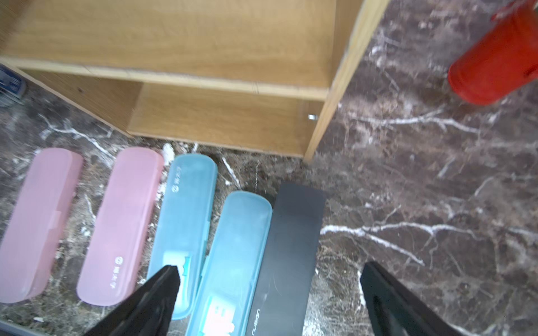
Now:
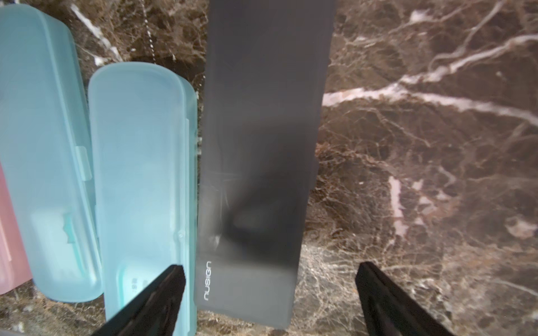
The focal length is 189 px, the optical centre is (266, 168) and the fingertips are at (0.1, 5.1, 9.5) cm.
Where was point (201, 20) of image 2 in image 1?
[281, 181]
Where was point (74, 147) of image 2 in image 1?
[206, 221]
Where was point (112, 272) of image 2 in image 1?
[203, 300]
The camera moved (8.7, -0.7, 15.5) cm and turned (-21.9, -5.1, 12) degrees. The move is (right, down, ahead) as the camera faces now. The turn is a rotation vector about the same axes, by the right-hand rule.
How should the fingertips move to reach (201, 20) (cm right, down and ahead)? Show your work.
Match in image 1: (281, 181)
Lens distortion: small
Without the rotation = (281, 181) rotated by (21.9, 5.1, -12) degrees = (294, 101)
Disparity in x = 294 − 201 = 93 px
Pixels from centre = 294 − 266 = 28 px
Depth = (focal length × move right − pixels from centre × move ahead) ÷ disparity = (189 × 8.7 − 28 × 15.5) ÷ 93 = (1644.3 − 434) ÷ 93 = 1210.3 ÷ 93 = 13.0 cm
Right of the camera ≈ -4.5 cm
Down from the camera ≈ -9.5 cm
From the fingertips = (right, down, depth) − fingertips = (-4.5, -9.5, 13.0) − (0.1, 5.1, 9.5) = (-4.6, -14.6, 3.5) cm
Between the fingers? no
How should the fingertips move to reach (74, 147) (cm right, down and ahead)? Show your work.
Match in image 1: (206, 221)
Lens distortion: small
Without the rotation = (206, 221) rotated by (21.9, 5.1, -12) degrees = (230, 156)
Disparity in x = 230 − 74 = 156 px
Pixels from centre = 230 − 266 = -36 px
Depth = (focal length × move right − pixels from centre × move ahead) ÷ disparity = (189 × 8.7 − (-36) × 15.5) ÷ 156 = (1644.3 − (-558)) ÷ 156 = 2202.3 ÷ 156 = 14.1 cm
Right of the camera = (x − centre x) × depth ÷ focal length = (74 − 266) × 14.1 ÷ 189 = -14.3 cm
Down from the camera = (y − centre y) × depth ÷ focal length = (147 − 168) × 14.1 ÷ 189 = -1.6 cm
From the fingertips = (right, down, depth) − fingertips = (-14.3, -1.6, 14.1) − (0.1, 5.1, 9.5) = (-14.4, -6.7, 4.6) cm
Between the fingers? no
